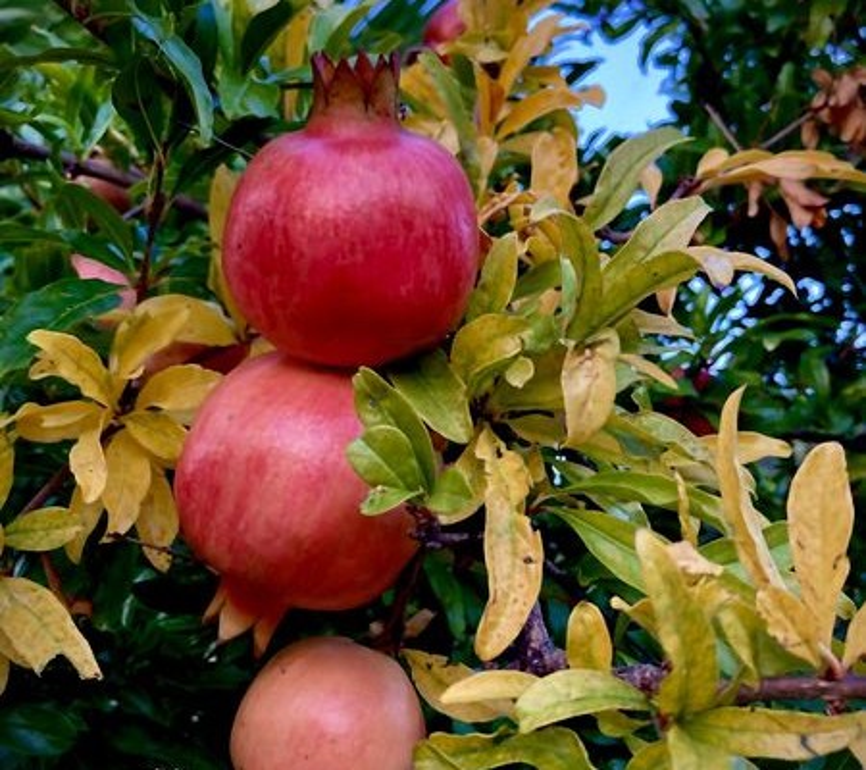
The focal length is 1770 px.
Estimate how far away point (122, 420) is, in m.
0.64
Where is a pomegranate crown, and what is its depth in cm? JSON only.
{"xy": [356, 83], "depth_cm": 59.7}
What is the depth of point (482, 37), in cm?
79.5
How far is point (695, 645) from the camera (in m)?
0.49
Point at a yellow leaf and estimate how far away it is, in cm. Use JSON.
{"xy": [507, 549], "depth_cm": 54.2}
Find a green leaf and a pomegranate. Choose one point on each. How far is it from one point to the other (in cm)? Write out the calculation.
Green leaf: pixel (678, 630), depth ≈ 48.8 cm
Pomegranate: pixel (351, 228), depth ≈ 56.7 cm
Difference in the image plane ≈ 15.1 cm
Depth difference = 56.7 - 48.8 = 7.9 cm
Distance = sqrt(difference in the image plane^2 + depth difference^2) = sqrt(15.1^2 + 7.9^2) = 17.0 cm
